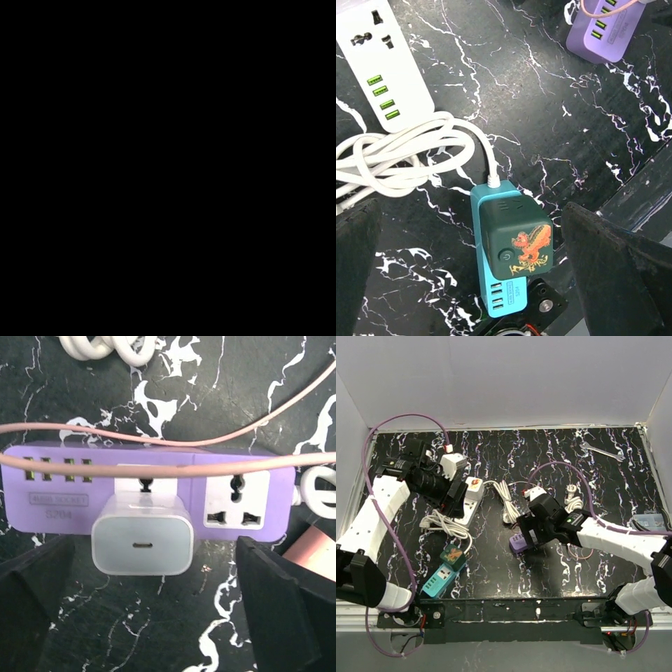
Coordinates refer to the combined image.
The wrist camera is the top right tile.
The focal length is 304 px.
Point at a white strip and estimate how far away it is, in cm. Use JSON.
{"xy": [383, 64], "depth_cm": 24.5}
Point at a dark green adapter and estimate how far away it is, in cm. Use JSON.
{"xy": [513, 242], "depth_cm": 25.6}
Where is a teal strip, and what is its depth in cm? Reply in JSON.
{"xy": [492, 288], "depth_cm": 34.4}
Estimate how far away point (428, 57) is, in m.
0.280
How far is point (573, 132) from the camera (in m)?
0.343
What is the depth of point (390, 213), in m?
0.317
